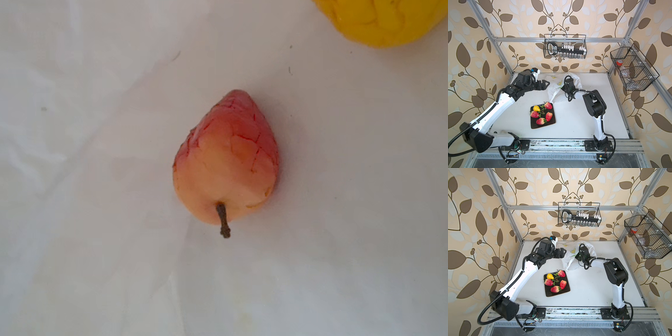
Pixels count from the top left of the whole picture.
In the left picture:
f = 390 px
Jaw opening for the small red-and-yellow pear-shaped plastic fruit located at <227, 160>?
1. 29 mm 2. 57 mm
2. 57 mm
